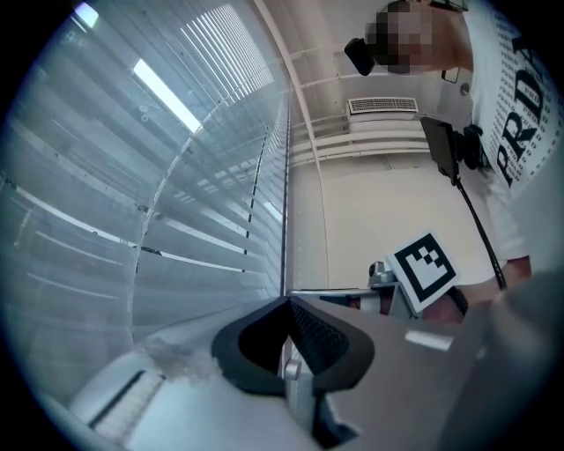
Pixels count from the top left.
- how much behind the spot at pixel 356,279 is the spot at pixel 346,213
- 0.28 m
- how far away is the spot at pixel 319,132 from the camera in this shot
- 1.67 m
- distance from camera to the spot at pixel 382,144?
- 1.32 m
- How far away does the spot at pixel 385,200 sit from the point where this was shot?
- 1.43 m
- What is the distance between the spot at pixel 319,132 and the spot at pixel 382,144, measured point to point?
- 0.89 m
